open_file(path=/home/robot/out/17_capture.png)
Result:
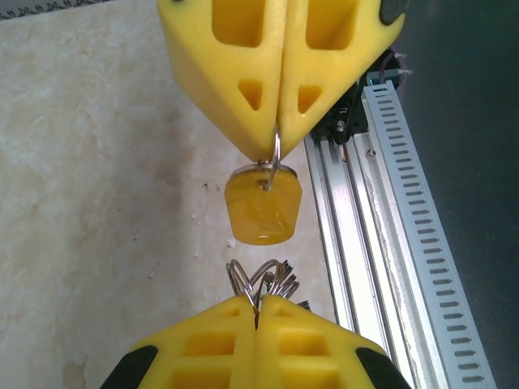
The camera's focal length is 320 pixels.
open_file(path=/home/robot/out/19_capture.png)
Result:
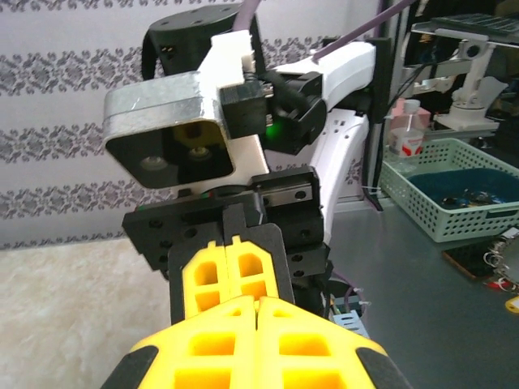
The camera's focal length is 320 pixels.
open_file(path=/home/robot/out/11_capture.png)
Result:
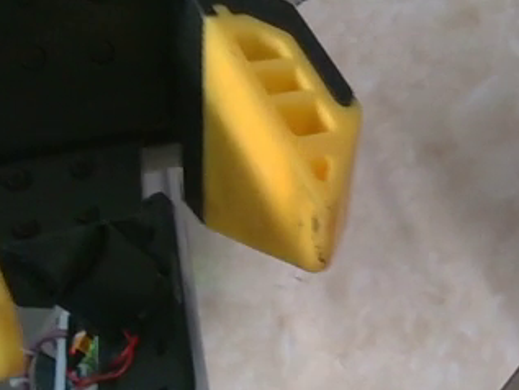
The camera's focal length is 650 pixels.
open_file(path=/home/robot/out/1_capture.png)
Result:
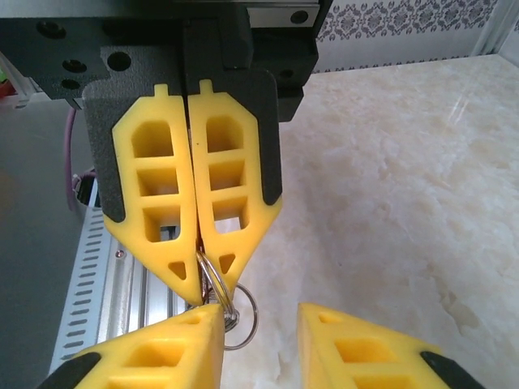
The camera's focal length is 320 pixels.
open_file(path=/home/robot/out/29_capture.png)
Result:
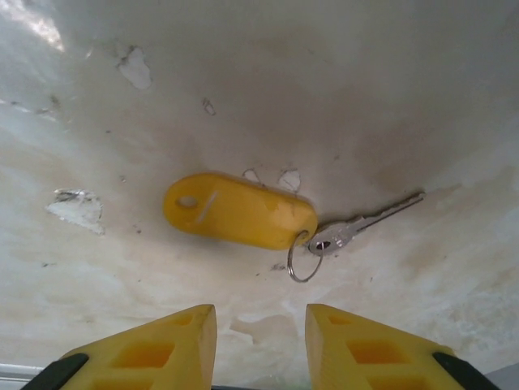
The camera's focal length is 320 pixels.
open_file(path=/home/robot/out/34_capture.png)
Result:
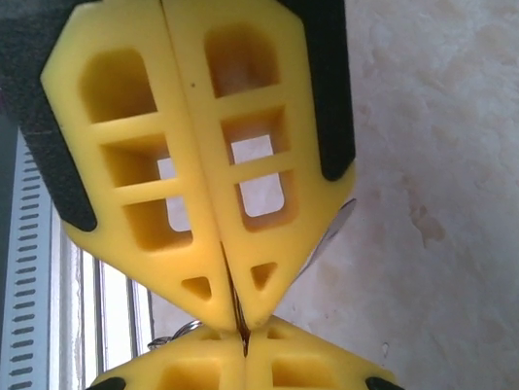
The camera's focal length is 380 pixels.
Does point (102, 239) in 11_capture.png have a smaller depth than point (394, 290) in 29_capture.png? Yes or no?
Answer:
No
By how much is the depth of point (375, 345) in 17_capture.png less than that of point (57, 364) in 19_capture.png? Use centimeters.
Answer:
37.7 centimetres
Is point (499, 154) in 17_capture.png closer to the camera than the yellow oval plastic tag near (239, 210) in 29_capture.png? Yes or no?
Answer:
No
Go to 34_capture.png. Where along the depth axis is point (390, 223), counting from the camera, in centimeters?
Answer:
38.6 centimetres
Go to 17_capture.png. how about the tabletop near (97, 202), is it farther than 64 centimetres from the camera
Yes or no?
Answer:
No
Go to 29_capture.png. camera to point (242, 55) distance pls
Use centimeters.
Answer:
6.4 centimetres
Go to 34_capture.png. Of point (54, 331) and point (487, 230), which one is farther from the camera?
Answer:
Point (487, 230)
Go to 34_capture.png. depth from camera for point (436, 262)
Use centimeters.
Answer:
37.1 centimetres
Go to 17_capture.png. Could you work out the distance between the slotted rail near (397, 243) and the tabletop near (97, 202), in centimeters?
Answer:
36.3 centimetres
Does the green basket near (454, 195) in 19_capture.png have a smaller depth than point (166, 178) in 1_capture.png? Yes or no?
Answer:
No
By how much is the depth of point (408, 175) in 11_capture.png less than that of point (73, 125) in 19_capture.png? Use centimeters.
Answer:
23.1 centimetres
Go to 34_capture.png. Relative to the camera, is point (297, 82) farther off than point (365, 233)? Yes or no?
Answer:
No
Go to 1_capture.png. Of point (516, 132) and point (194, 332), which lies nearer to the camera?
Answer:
Point (194, 332)
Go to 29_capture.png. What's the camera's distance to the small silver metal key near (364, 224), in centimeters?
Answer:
11.0 centimetres
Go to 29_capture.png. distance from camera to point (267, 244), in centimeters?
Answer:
10.4 centimetres
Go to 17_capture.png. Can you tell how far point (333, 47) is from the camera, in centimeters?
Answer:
7.4 centimetres
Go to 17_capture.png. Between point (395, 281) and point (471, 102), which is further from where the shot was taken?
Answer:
Point (471, 102)
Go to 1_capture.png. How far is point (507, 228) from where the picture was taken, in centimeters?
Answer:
39.4 centimetres
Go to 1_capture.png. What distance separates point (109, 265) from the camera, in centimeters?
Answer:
37.0 centimetres
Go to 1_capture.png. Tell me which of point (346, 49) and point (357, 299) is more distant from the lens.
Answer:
Point (346, 49)
